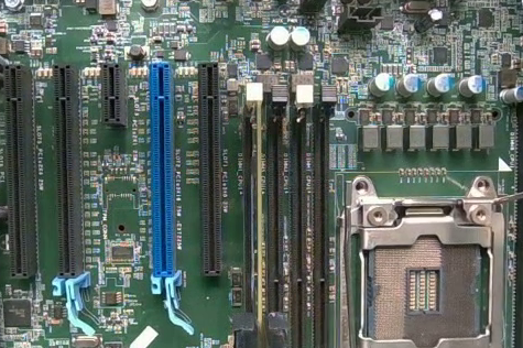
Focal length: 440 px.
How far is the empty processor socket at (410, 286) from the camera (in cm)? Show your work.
Actual size ≈ 6.9 cm
Opposite edges: (357, 286), (504, 286)
Size in the image = 504 − 357 = 147 px
Distance = focal length × actual size ÷ size in the image = 440 × 6.9 ÷ 147 = 20.7 cm
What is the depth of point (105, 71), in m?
0.184
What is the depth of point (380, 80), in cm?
18.9
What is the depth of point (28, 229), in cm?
18.7
